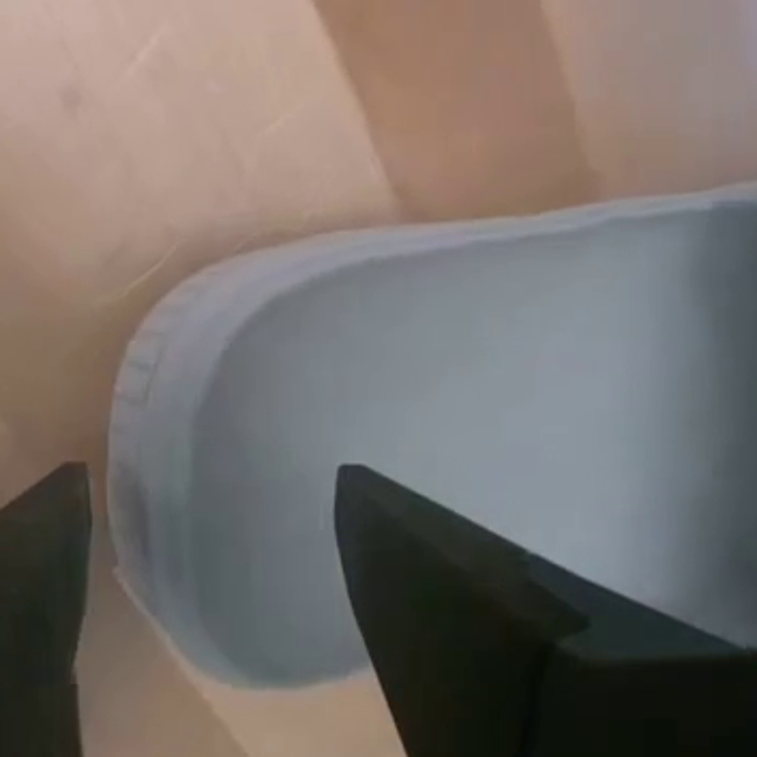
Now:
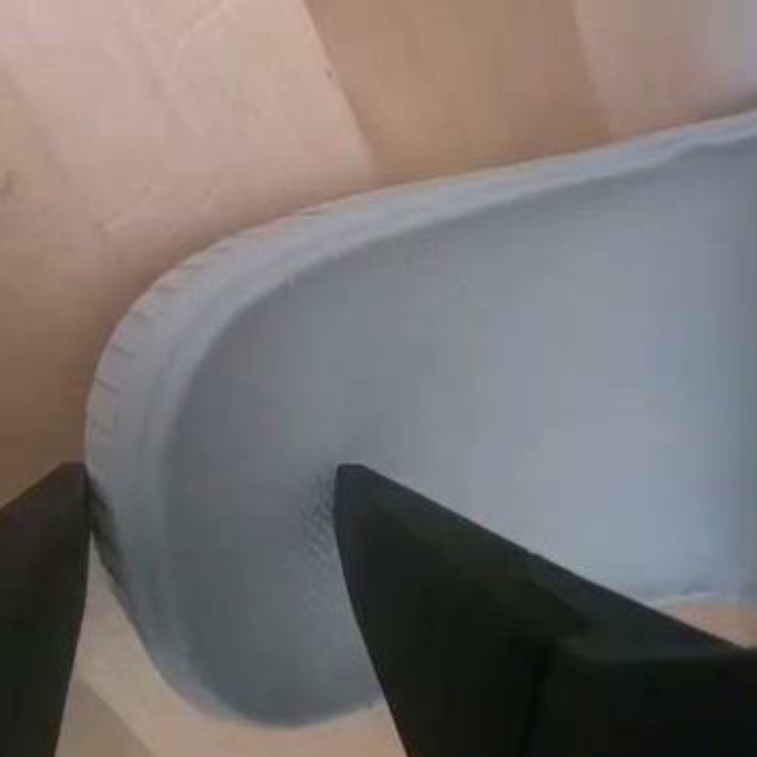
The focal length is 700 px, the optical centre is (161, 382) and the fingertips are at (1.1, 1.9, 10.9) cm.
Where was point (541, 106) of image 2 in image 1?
[538, 165]
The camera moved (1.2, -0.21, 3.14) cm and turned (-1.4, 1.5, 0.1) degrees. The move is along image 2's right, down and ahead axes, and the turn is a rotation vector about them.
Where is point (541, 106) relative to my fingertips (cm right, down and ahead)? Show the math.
Same point in image 1: (538, 165)
Lens distortion: small
Without the rotation = (538, 165) rotated by (1.4, -1.5, -0.1) degrees = (517, 149)
Shift in y = 149 - 106 = 43 px
Pixels from centre = 149 - 382 = -233 px
Depth = (focal length * move down - pixels from centre * move ahead) / shift = (700 * (-0.21) - (-233) * 3.14) / 43 = (-147 - (-731.62)) / 43 = 584.62 / 43 = 13.6 cm
Right of the camera = (x - centre x) * depth / focal length = (541 - 161) * 13.6 / 700 = 7.4 cm
Down from the camera = (y - centre y) * depth / focal length = (106 - 382) * 13.6 / 700 = -5.4 cm
Offset = (right, down, depth) - fingertips = (7.4, -5.4, 13.6) - (1.1, 1.9, 10.9) = (6.3, -7.3, 2.7) cm
Is that point where the fingertips would close? no
